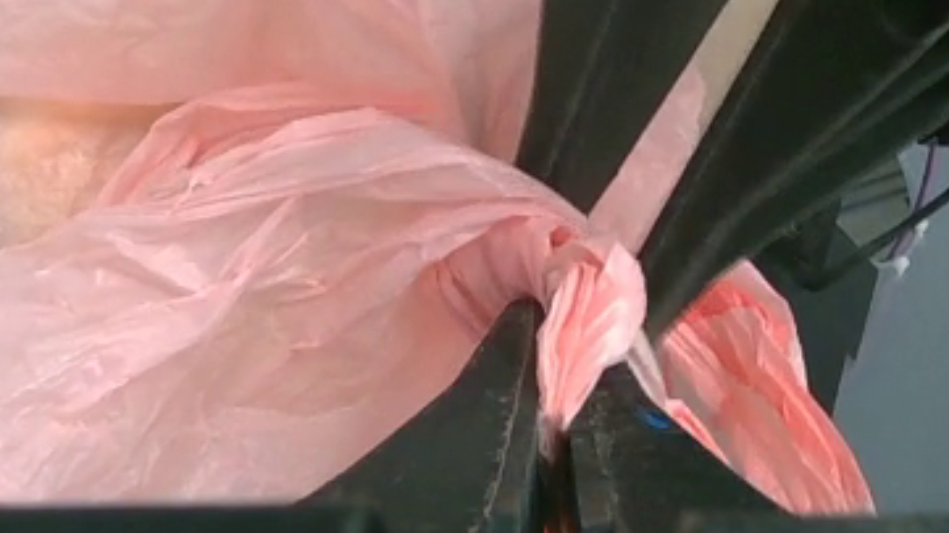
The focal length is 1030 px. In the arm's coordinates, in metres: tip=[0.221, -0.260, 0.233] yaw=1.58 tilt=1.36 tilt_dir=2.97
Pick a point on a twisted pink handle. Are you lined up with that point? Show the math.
Twisted pink handle: at (582, 298)
Where the gripper would land if lowered straight down: (102, 493)
Offset right in the picture ~ -0.010 m, after correcting for the viewing angle (in raw pixels, the point is right of the landing spot)
Offset up in the picture ~ -0.002 m
Picture right, in the arm's axes = (cos(yaw), sin(yaw)) = (cos(1.58), sin(1.58)) = (-0.009, 1.000)
Picture up, in the arm's axes = (-sin(yaw), cos(yaw)) = (-1.000, -0.009)
Move = offset right * picture right + offset up * picture up = -0.010 * (-0.009, 1.000) + (-0.002) * (-1.000, -0.009) = (0.002, -0.010) m
Goal = tip + move = (0.221, -0.260) + (0.002, -0.010) = (0.223, -0.270) m
Distance to move = sqrt(0.002**2 + (-0.010)**2) = 0.010 m
Lined up (within 0.02 m)? 0.010 < 0.02, so yes
